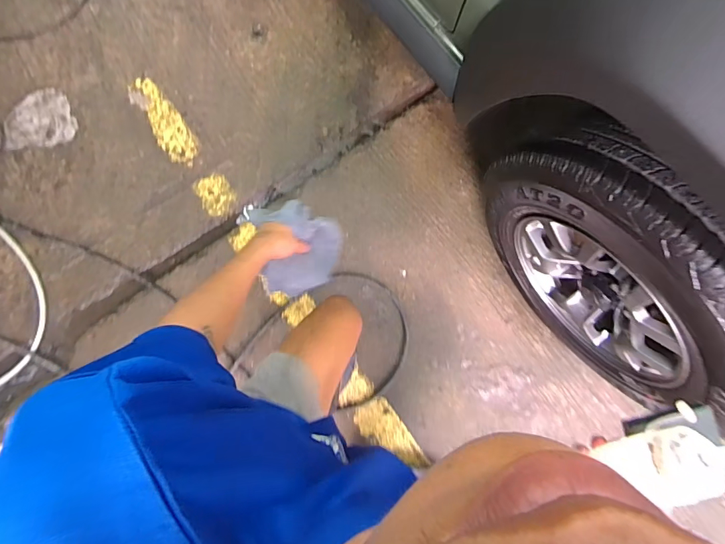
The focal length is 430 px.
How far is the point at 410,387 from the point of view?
114.5 cm

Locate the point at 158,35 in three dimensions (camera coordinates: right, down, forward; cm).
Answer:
(-65.2, -75.4, 137.5)

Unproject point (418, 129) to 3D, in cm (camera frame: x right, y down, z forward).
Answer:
(16.7, -42.7, 128.7)

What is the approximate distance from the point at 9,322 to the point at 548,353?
4.932 feet

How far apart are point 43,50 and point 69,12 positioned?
153mm

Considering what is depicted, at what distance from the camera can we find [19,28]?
1.401 metres

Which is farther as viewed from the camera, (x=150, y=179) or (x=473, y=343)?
(x=150, y=179)

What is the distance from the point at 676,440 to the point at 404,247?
2.890 ft

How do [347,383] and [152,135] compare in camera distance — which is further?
[152,135]

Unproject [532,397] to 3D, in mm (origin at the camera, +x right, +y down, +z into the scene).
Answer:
(441, 327, 1116)

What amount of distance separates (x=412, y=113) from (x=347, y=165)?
255 mm

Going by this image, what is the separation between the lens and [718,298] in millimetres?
542

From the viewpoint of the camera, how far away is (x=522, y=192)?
77.2 cm

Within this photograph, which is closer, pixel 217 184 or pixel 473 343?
pixel 473 343

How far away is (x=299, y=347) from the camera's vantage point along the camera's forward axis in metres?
0.691

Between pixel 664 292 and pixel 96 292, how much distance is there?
1.397 meters

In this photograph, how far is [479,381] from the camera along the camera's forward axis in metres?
1.135

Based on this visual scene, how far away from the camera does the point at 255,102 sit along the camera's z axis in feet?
4.341

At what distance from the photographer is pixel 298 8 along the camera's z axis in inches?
53.07

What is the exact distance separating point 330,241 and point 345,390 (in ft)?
1.759

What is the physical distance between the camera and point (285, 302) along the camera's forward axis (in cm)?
121.7
